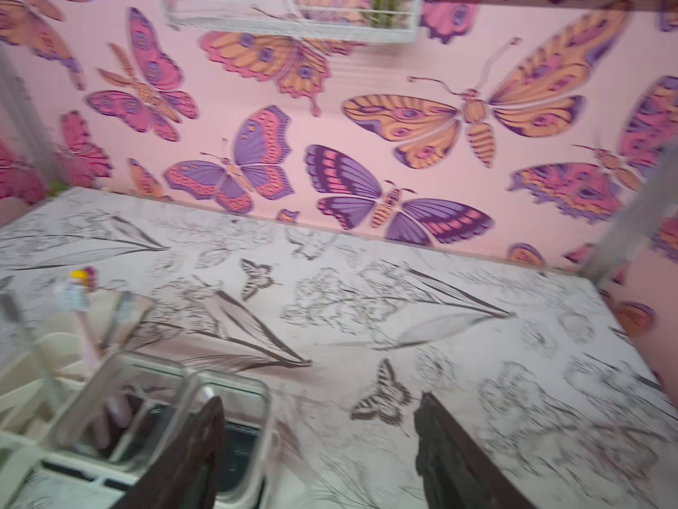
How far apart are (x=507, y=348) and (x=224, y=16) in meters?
0.642

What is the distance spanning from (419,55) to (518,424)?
0.487 m

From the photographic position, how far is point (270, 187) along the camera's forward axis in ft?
1.977

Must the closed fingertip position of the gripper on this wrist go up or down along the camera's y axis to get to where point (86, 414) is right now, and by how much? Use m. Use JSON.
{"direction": "down", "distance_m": 0.073}

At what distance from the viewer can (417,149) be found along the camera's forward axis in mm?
518

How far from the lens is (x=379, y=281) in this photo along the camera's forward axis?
507 millimetres

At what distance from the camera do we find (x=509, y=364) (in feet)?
1.363

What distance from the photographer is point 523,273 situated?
55.9 cm

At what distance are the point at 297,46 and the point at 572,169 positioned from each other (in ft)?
1.606

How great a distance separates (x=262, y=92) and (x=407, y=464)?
55.5cm

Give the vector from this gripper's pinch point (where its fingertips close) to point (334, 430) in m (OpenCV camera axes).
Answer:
(-0.001, 0.136, 0.231)

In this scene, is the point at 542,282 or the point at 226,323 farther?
the point at 542,282

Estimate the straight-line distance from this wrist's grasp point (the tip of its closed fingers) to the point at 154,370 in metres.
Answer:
0.229

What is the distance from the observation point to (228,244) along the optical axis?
54.0 cm

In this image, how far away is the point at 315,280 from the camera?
1.621 feet

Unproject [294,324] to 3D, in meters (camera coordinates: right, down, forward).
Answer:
(-0.069, 0.096, 0.425)

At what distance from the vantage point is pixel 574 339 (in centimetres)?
45.6

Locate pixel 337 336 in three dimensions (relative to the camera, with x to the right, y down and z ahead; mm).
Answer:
(-5, 110, 417)

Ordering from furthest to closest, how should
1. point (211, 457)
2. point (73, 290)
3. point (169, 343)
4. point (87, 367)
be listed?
1. point (169, 343)
2. point (87, 367)
3. point (73, 290)
4. point (211, 457)

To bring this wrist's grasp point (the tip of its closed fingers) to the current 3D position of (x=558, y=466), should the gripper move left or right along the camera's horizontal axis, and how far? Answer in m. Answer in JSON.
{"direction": "right", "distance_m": 0.241}

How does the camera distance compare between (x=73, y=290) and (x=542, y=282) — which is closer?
(x=73, y=290)

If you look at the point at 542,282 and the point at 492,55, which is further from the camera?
the point at 542,282

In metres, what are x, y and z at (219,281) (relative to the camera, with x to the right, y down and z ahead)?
(-0.203, 0.041, 0.470)

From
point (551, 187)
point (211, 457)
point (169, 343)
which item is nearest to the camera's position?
point (211, 457)

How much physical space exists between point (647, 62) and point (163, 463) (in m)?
0.635

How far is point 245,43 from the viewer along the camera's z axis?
18.18 inches

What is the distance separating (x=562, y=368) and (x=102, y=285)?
0.696 metres
